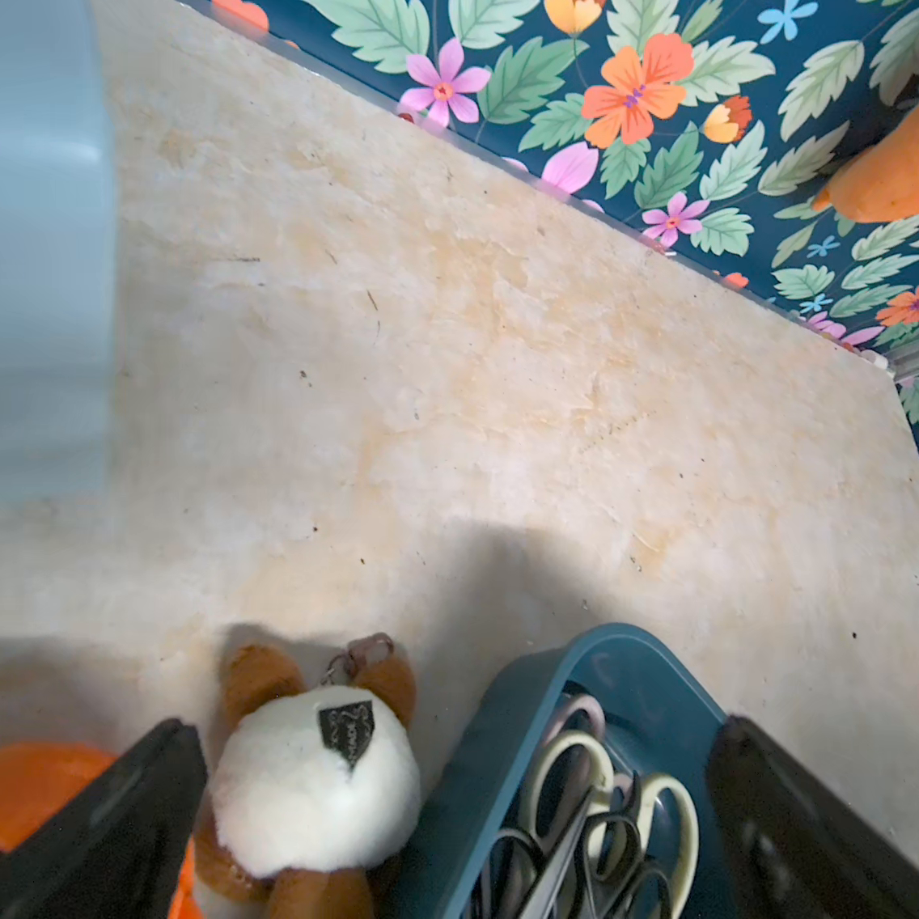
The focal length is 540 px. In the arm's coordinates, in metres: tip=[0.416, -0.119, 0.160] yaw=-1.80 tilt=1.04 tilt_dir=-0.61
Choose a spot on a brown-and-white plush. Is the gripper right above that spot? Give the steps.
Brown-and-white plush: pixel (315, 777)
Spot straight below the gripper: (286, 735)
Gap right in the picture ~ 0.010 m
Gap up in the picture ~ -0.011 m
Picture right, in the arm's axes = (cos(yaw), sin(yaw)) = (cos(-1.80), sin(-1.80)) = (-0.227, -0.974)
Picture up, in the arm's axes = (-sin(yaw), cos(yaw)) = (0.974, -0.227)
Move = gap right * picture right + gap up * picture up = 0.010 * (-0.227, -0.974) + (-0.011) * (0.974, -0.227) = (-0.013, -0.007) m
New position = tip + move = (0.416, -0.119) + (-0.013, -0.007) = (0.403, -0.126) m
Length of the move = sqrt((-0.013)**2 + (-0.007)**2) = 0.015 m
Lined up (within 0.02 m)? 0.015 < 0.02, so yes
